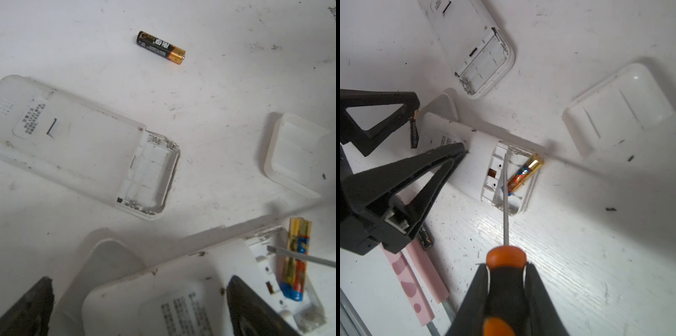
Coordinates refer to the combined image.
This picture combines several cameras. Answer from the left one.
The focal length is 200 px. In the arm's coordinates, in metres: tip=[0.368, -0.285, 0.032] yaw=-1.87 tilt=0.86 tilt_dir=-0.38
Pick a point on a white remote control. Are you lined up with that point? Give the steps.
White remote control: pixel (163, 301)
Spot straight below the gripper: (135, 284)
Offset right in the picture: about 0.014 m
Offset up in the picture: about -0.007 m
Picture right, in the arm's axes = (cos(yaw), sin(yaw)) = (cos(-1.87), sin(-1.87)) = (-0.295, -0.956)
Picture up, in the arm's axes = (-sin(yaw), cos(yaw)) = (0.956, -0.295)
Move = offset right * picture right + offset up * picture up = 0.014 * (-0.295, -0.956) + (-0.007) * (0.956, -0.295) = (-0.011, -0.011) m
New position = tip + move = (0.368, -0.285) + (-0.011, -0.011) = (0.357, -0.296) m
Distance to move = sqrt((-0.011)^2 + (-0.011)^2) = 0.016 m
Lined up (within 0.02 m)? 0.016 < 0.02, so yes
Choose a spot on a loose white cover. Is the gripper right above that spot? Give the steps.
Loose white cover: pixel (294, 152)
Spot straight below the gripper: (135, 284)
Offset right in the picture: about 0.122 m
Offset up in the picture: about 0.080 m
Picture right, in the arm's axes = (cos(yaw), sin(yaw)) = (cos(-1.87), sin(-1.87)) = (-0.295, -0.956)
Picture up, in the arm's axes = (-sin(yaw), cos(yaw)) = (0.956, -0.295)
Move = offset right * picture right + offset up * picture up = 0.122 * (-0.295, -0.956) + 0.080 * (0.956, -0.295) = (0.040, -0.140) m
New position = tip + move = (0.368, -0.285) + (0.040, -0.140) = (0.408, -0.425) m
Distance to move = sqrt(0.040^2 + (-0.140)^2) = 0.146 m
Lined up (within 0.02 m)? 0.146 >= 0.02, so no
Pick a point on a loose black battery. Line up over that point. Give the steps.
Loose black battery: pixel (160, 47)
Spot straight below the gripper: (135, 284)
Offset right in the picture: about 0.021 m
Offset up in the picture: about 0.165 m
Picture right, in the arm's axes = (cos(yaw), sin(yaw)) = (cos(-1.87), sin(-1.87)) = (-0.295, -0.956)
Picture up, in the arm's axes = (-sin(yaw), cos(yaw)) = (0.956, -0.295)
Move = offset right * picture right + offset up * picture up = 0.021 * (-0.295, -0.956) + 0.165 * (0.956, -0.295) = (0.152, -0.069) m
New position = tip + move = (0.368, -0.285) + (0.152, -0.069) = (0.520, -0.354) m
Distance to move = sqrt(0.152^2 + (-0.069)^2) = 0.167 m
Lined up already (within 0.02 m)? 0.167 >= 0.02, so no
